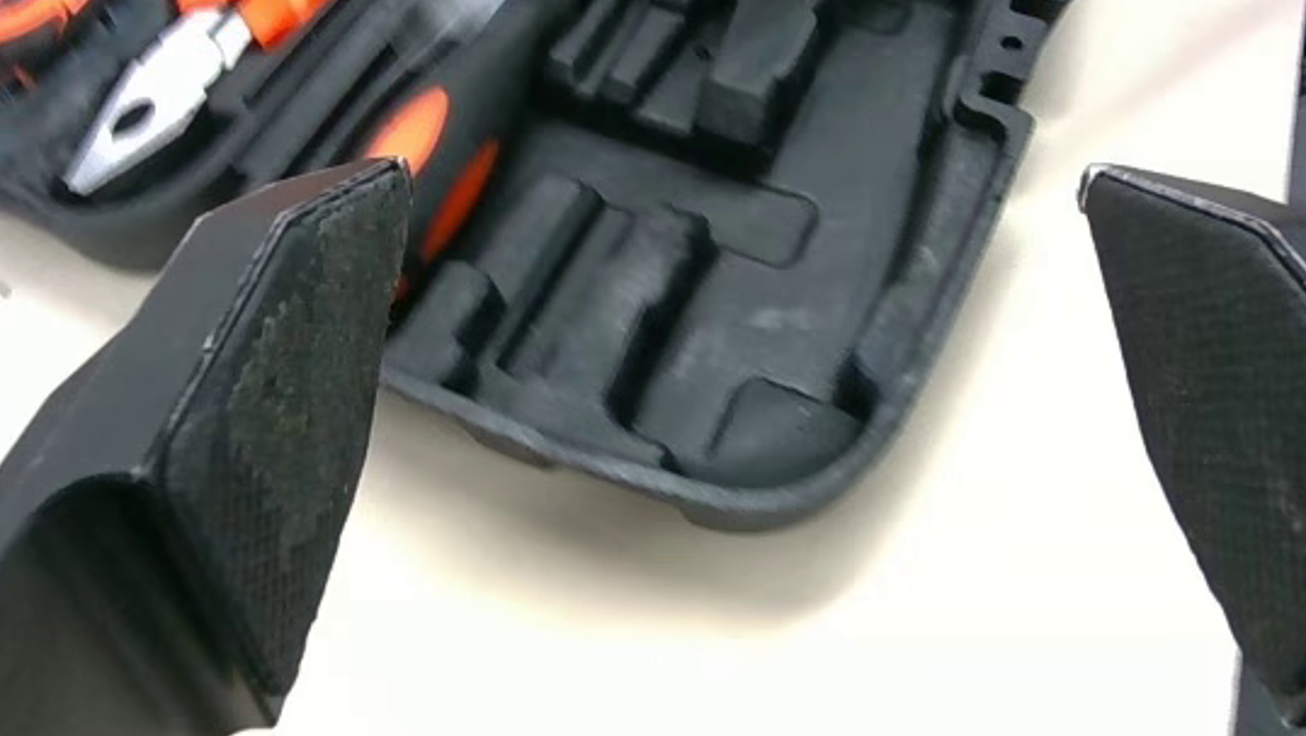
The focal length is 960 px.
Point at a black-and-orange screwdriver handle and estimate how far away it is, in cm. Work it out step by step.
Location: (452, 122)
Edges: (414, 89), (503, 142)
Apparent size = √((503 − 414)² + (142 − 89)²) = 104 px
Physical size ≈ 2.3 cm
Distance = focal length × physical size / apparent size = 960 × 2.3 / 104 = 21.2 cm
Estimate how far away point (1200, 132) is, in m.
0.237
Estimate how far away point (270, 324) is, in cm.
6.6
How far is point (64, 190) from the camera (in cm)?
21.7
